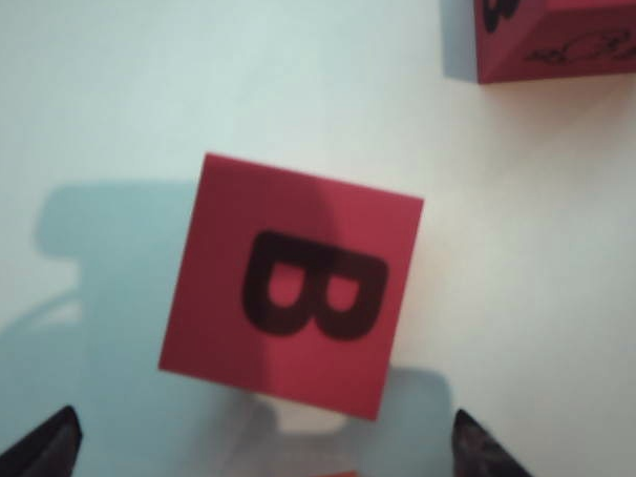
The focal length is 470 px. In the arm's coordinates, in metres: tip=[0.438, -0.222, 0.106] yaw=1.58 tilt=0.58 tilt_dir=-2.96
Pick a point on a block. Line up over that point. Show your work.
Block: at (294, 270)
Where the gripper would land: (275, 404)
Error right in the picture ≈ 0.004 m
Error up in the picture ≈ 0.031 m
Picture right, in the arm's axes = (cos(yaw), sin(yaw)) = (cos(1.58), sin(1.58)) = (-0.009, 1.000)
Picture up, in the arm's axes = (-sin(yaw), cos(yaw)) = (-1.000, -0.009)
Move = error right * picture right + error up * picture up = 0.004 * (-0.009, 1.000) + 0.031 * (-1.000, -0.009) = (-0.031, 0.004) m
Goal = tip + move = (0.438, -0.222) + (-0.031, 0.004) = (0.407, -0.218) m
Length of the move = sqrt((-0.031)^2 + 0.004^2) = 0.031 m
Lined up before the move (within 0.02 m)? 0.031 >= 0.02, so no
